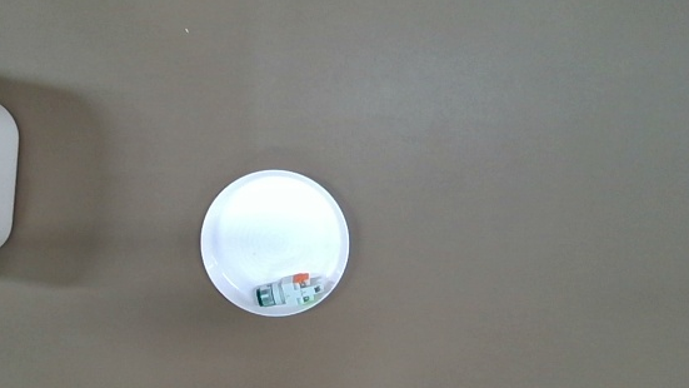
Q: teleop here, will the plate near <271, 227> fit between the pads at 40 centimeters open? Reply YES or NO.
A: YES.
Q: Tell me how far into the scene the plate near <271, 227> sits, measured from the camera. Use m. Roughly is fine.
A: The plate near <271, 227> sits 0.61 meters from the camera.
